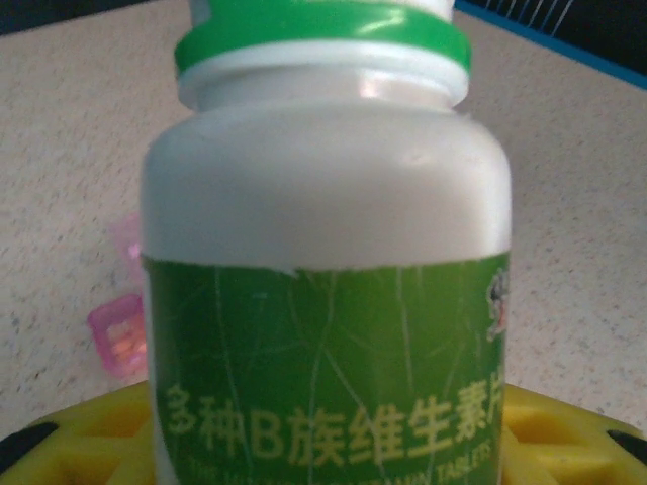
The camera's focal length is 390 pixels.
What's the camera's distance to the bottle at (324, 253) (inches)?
About 1.8 inches.
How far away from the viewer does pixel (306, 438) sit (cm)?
About 4.6 centimetres.
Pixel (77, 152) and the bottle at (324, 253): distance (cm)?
About 34.9 centimetres.
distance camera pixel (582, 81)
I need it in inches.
About 18.6 inches.
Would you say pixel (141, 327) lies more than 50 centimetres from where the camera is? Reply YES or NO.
NO.
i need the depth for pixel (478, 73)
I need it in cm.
About 46.3 centimetres.
